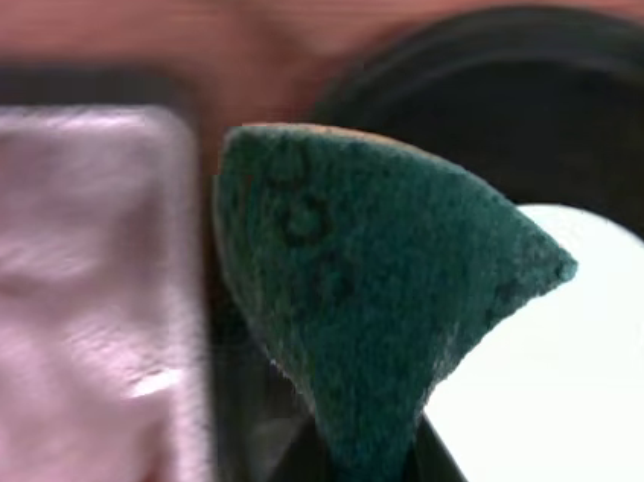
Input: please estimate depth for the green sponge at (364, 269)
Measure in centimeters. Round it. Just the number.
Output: 7
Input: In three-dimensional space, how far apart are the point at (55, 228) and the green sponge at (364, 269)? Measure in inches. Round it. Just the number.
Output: 7
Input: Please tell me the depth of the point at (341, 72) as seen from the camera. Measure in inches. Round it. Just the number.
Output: 10
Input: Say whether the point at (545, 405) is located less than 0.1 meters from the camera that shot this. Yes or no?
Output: no
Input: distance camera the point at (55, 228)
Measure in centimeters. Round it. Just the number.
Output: 20
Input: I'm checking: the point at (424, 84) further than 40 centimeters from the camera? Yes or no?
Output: no
